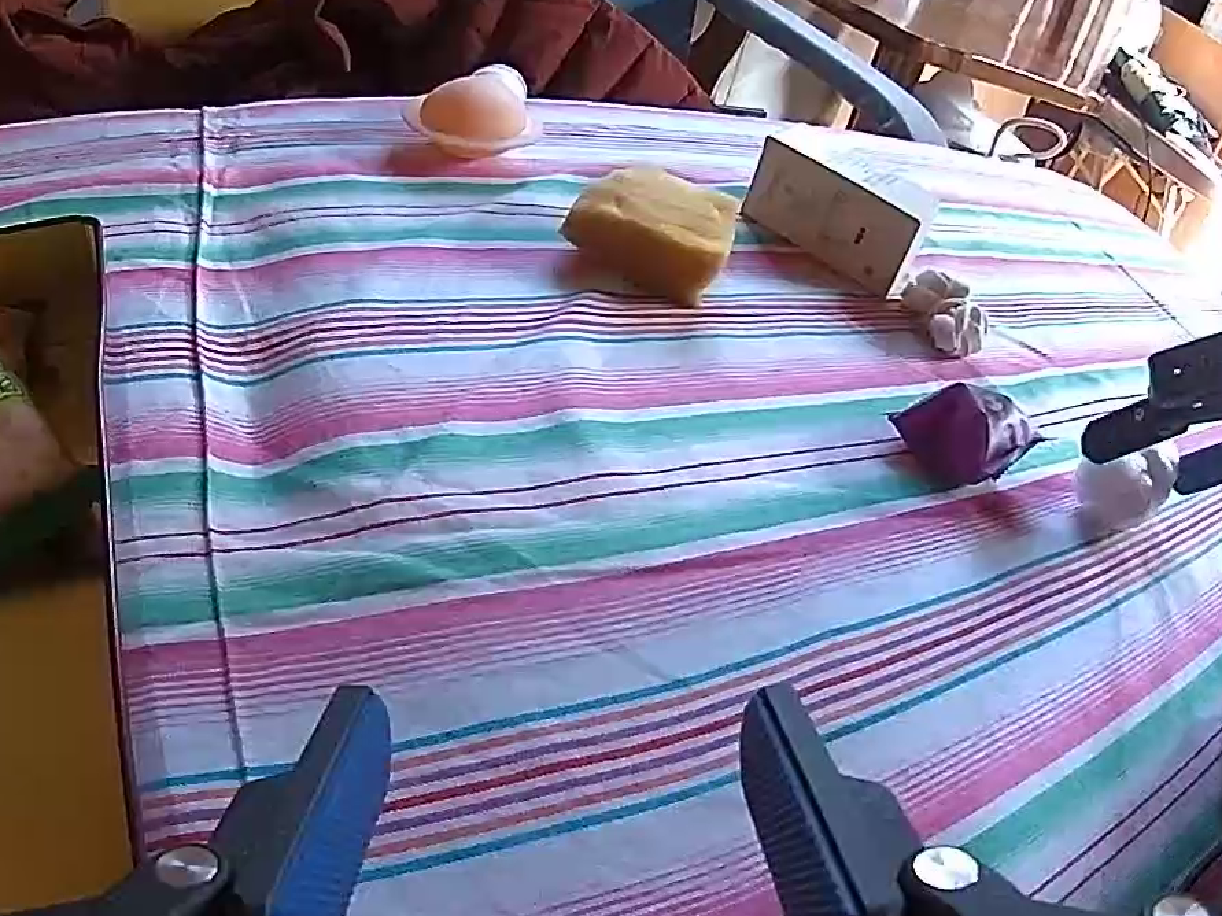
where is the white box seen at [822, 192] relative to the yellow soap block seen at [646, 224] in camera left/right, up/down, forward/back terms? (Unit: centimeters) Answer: 10.3 centimeters to the right / 4.3 centimeters up / 6.8 centimeters forward.
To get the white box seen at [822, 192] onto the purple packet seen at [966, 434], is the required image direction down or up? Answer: Down.
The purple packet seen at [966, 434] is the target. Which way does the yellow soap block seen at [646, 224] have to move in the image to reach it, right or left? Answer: Right.
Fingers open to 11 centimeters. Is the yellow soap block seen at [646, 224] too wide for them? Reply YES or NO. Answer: NO.
